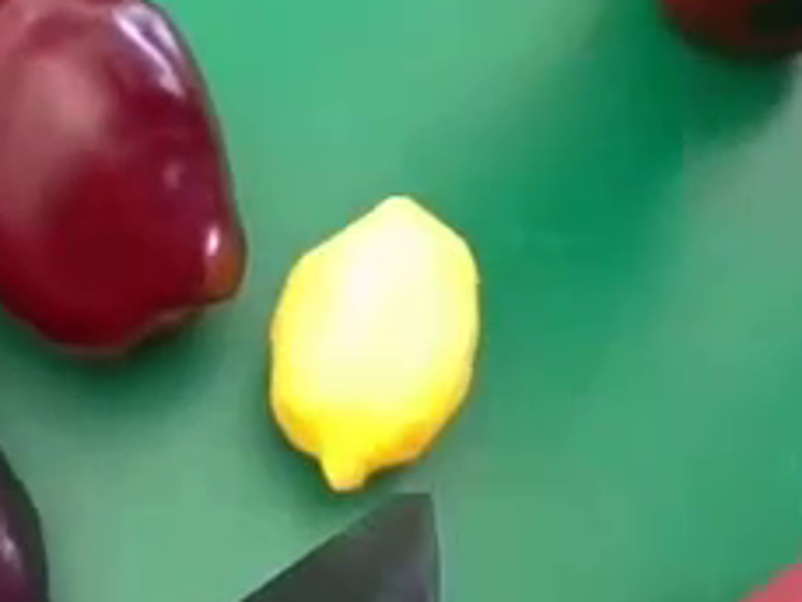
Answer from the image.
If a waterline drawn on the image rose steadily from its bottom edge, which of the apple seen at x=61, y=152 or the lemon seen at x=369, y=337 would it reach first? the lemon
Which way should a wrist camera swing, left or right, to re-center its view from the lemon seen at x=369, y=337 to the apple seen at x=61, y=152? left
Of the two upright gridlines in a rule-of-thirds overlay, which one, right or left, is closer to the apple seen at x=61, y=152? left
